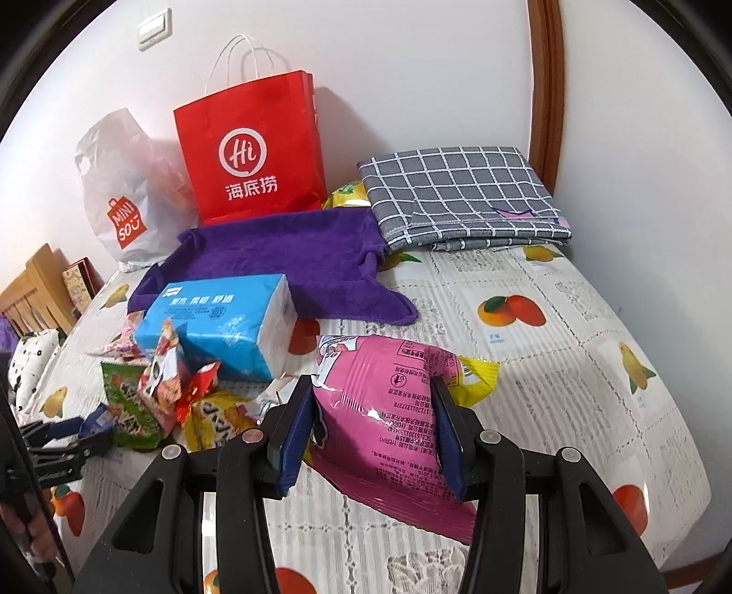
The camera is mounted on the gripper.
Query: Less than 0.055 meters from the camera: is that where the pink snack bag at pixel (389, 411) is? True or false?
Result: false
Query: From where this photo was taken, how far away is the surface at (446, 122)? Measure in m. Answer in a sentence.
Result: The z-distance from the camera to the surface at (446, 122) is 0.448 meters.
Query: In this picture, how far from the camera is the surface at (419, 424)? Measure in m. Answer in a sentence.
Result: The camera is separated from the surface at (419, 424) by 0.089 meters.
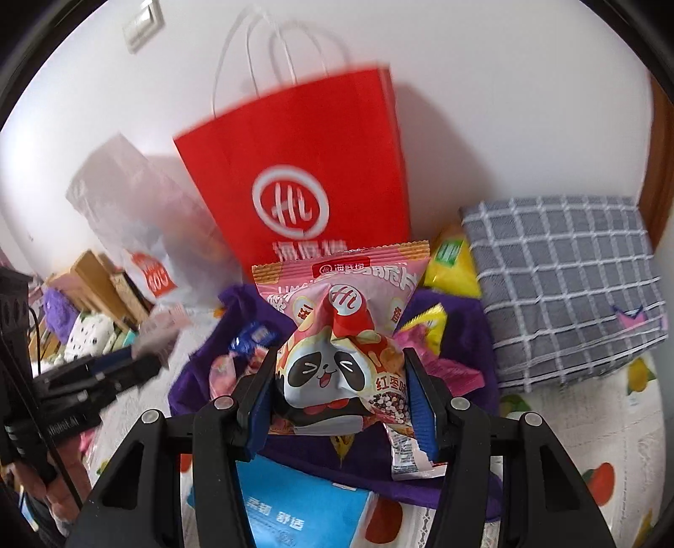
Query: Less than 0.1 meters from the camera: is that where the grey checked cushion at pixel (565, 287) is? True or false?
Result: false
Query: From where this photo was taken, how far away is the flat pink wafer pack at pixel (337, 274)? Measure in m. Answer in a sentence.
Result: The z-distance from the camera to the flat pink wafer pack at pixel (337, 274) is 0.102 meters.
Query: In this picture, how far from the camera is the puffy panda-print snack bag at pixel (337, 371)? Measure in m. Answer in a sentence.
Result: The camera is separated from the puffy panda-print snack bag at pixel (337, 371) by 0.090 meters.
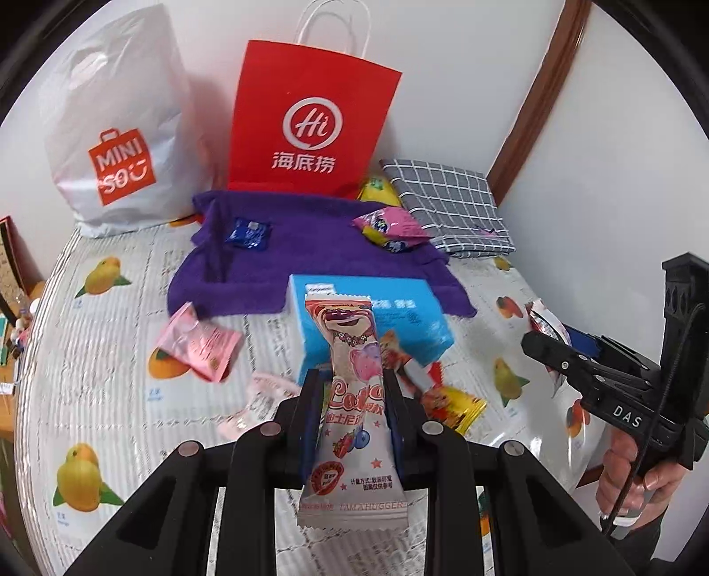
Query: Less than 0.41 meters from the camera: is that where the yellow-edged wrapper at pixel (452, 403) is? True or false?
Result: true
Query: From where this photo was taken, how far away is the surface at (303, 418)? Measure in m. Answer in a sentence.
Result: The z-distance from the camera to the surface at (303, 418) is 0.082 meters.
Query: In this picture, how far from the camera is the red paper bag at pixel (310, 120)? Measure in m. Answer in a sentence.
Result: The camera is separated from the red paper bag at pixel (310, 120) by 0.310 meters.
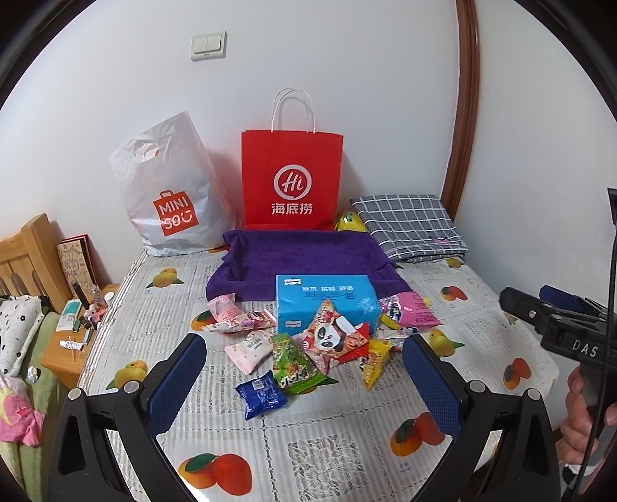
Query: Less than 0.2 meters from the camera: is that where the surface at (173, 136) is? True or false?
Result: false
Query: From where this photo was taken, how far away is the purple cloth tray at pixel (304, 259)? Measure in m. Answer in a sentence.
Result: The z-distance from the camera to the purple cloth tray at pixel (304, 259) is 0.524 meters.
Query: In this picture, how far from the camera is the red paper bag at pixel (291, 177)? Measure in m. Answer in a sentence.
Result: The camera is separated from the red paper bag at pixel (291, 177) by 0.496 meters.
